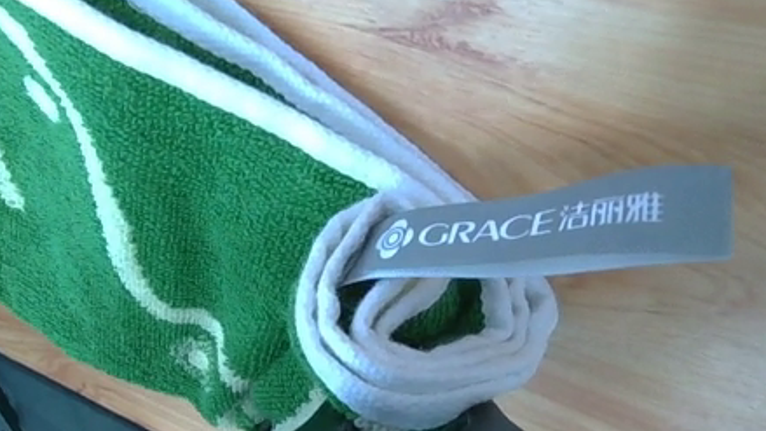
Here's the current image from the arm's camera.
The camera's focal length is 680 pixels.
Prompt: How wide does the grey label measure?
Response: The real width of the grey label is roughly 1.2 centimeters.

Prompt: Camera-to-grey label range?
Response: The range from the camera to the grey label is 9.8 centimeters.

